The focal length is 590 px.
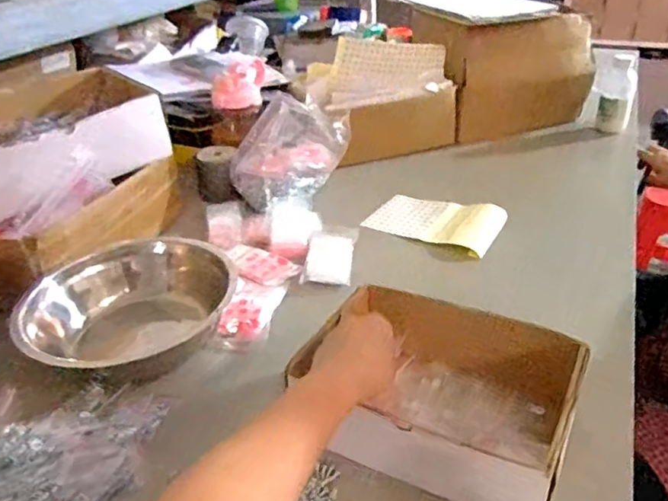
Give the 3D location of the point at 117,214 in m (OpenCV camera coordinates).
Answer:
(-0.322, -0.054, 0.894)

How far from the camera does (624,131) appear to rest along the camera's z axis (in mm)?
1292

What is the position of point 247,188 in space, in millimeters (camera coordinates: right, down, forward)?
(-151, -110, 1047)

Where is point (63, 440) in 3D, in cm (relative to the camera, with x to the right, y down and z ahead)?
(-26.2, 18.4, 58.5)

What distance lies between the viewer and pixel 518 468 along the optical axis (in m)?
0.51

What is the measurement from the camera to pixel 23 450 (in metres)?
0.57

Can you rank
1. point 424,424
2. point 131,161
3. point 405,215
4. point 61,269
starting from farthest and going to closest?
point 405,215, point 131,161, point 61,269, point 424,424

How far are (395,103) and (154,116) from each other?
47.8 cm

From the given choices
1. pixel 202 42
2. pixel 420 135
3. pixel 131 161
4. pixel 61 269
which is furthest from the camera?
pixel 202 42

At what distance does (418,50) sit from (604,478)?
0.88 metres

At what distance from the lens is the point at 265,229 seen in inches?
37.67

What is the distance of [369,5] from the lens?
8.510 feet

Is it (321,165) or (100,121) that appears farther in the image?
(321,165)

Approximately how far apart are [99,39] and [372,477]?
1.26 metres

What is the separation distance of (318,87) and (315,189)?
230 mm

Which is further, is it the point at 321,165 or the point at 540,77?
the point at 540,77

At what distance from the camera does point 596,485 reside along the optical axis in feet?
1.71

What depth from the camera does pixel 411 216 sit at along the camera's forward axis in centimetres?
99.4

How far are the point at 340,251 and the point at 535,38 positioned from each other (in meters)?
0.71

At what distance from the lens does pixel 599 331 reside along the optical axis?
0.69 m

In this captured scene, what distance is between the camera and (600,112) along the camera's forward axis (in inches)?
50.96

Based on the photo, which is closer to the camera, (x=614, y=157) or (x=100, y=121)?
(x=100, y=121)

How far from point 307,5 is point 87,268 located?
1.95m
